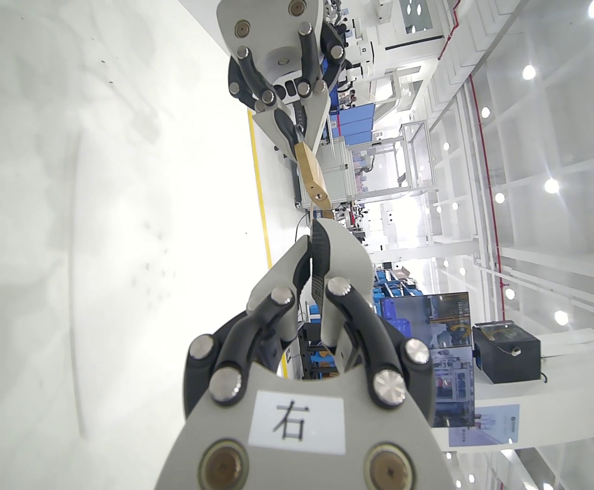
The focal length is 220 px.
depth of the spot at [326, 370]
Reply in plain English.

Around 2.47 m.

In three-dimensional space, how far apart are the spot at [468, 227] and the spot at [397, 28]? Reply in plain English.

I get 5.30 m.

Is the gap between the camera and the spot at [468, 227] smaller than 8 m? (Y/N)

Y

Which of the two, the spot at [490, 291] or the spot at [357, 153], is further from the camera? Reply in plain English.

The spot at [490, 291] is further.

